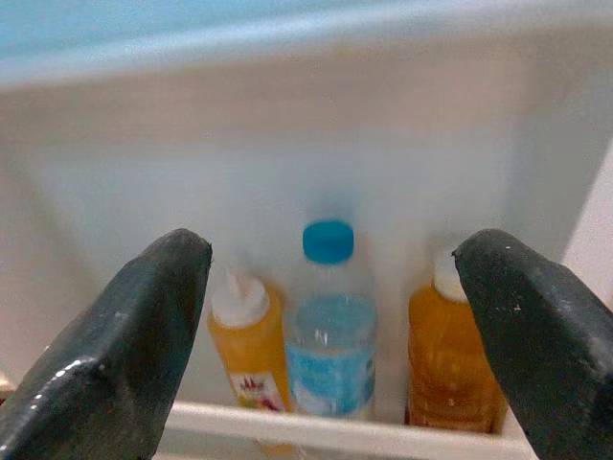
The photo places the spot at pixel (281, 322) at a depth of 0.27m.
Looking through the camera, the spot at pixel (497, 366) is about 0.08m away.
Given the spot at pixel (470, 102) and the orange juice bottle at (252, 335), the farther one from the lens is the orange juice bottle at (252, 335).
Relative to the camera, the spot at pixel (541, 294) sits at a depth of 0.07m.
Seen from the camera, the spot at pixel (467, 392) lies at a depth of 0.23m.
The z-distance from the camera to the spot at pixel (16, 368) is 0.27m.
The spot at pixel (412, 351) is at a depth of 0.25m.
